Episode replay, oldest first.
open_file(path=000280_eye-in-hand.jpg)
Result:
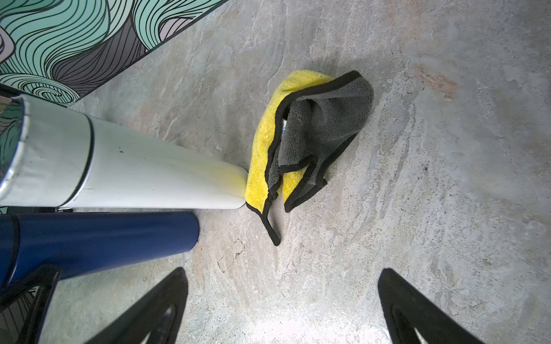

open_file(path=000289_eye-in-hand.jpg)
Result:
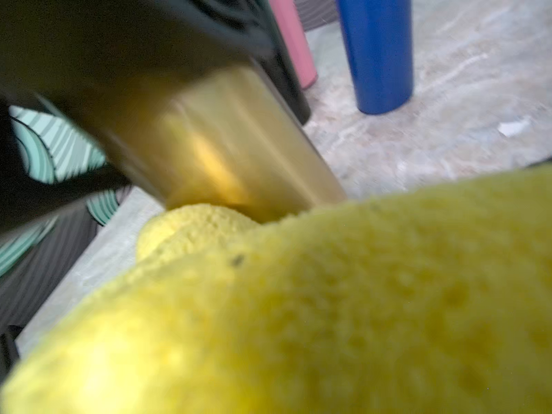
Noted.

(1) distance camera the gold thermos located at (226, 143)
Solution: 8.2cm
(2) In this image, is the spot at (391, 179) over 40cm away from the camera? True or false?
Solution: false
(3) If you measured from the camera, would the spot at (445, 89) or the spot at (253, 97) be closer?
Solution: the spot at (253, 97)
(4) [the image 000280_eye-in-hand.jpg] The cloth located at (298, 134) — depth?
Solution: 20.3cm
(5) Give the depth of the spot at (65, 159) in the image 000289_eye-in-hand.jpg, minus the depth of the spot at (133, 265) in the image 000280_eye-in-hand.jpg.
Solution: 5.7cm
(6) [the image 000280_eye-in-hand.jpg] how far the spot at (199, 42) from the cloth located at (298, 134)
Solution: 35.8cm
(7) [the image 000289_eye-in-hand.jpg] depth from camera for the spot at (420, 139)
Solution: 23.9cm
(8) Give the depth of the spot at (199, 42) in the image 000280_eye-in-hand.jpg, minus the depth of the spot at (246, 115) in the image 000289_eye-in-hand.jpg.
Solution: 32.9cm
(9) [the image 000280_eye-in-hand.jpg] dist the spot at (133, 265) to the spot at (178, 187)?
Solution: 31.4cm
